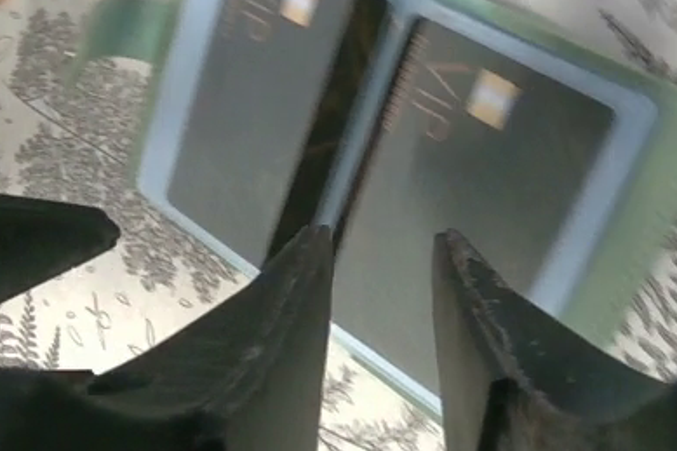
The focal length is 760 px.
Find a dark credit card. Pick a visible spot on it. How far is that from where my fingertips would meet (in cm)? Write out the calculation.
Where the fingertips would meet: at (380, 246), depth: about 14.9 cm
Dark credit card: at (493, 136), depth: about 17.3 cm
Ahead = object depth - fingertip depth = 17.3 - 14.9 = 2.4 cm
Right of the fingertips: about 2.6 cm
Down from the fingertips: about -2.2 cm
Straight-line distance = sqrt(ahead^2 + right^2 + down^2) = sqrt(2.4^2 + 2.6^2 + (-2.2)^2) = 4.2 cm
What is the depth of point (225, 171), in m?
0.219
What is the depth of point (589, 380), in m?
0.075
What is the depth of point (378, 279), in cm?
19.6
